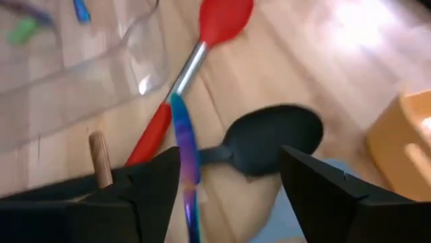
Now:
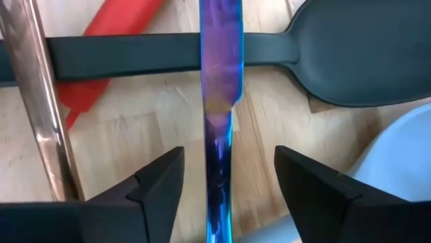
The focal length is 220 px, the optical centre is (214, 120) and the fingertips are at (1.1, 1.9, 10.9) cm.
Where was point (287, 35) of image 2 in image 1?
[223, 144]
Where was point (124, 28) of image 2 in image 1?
[146, 152]
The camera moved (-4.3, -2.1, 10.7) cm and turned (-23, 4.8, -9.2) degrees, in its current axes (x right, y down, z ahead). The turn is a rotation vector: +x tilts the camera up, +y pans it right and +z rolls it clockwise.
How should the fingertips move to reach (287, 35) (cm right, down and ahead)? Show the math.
In image 1: (223, 144)
Lens distortion: small
Corrected for the turn = (223, 144) rotated by (23, -4.8, 9.2) degrees = (208, 54)
Shift in x = 208 - 287 = -79 px
Pixels from centre = 208 - 214 = -6 px
Depth = (focal length * move right - pixels from centre * move ahead) / shift = (220 * (-4.3) - (-6) * 10.7) / (-79) = (-946 - (-64.2)) / (-79) = -881.8 / (-79) = 11.2 cm
Right of the camera = (x - centre x) * depth / focal length = (287 - 214) * 11.2 / 220 = 3.7 cm
Down from the camera = (y - centre y) * depth / focal length = (35 - 120) * 11.2 / 220 = -4.3 cm
Offset = (right, down, depth) - fingertips = (3.7, -4.3, 11.2) - (1.1, 1.9, 10.9) = (2.6, -6.2, 0.3) cm
Would closing now pinch that exact spot? no
